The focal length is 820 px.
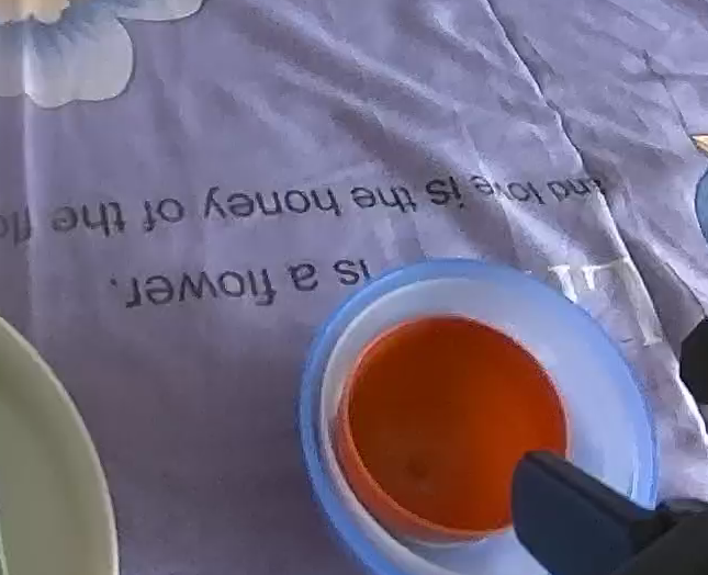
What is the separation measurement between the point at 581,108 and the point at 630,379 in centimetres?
18.4

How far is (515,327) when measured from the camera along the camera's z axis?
23.9 centimetres

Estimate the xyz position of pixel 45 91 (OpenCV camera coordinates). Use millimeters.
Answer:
(-120, -77, 297)

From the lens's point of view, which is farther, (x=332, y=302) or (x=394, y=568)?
(x=332, y=302)

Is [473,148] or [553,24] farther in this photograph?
[553,24]

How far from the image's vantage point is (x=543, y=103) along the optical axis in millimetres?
369

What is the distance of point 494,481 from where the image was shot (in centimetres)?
21.7

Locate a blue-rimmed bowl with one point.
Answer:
(625, 389)

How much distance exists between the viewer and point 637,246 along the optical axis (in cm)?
32.7

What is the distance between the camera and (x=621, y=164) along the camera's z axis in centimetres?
35.5

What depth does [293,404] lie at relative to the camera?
0.249 m

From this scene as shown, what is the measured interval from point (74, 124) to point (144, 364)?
10.6 centimetres

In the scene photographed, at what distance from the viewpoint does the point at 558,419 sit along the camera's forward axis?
0.739 ft

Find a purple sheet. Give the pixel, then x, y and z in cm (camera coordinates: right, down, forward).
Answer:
(350,81), at (0.0, -8.8, 34.3)

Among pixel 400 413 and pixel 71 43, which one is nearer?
pixel 400 413

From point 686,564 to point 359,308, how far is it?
0.480 feet

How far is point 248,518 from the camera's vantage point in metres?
0.224

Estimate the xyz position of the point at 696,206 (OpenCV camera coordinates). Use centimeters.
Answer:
(15.8, -3.5, 35.1)

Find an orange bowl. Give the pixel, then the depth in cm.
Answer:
(444, 421), 22.6 cm

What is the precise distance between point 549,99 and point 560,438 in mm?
202

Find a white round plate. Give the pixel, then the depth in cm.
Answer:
(43, 421), 20.4 cm
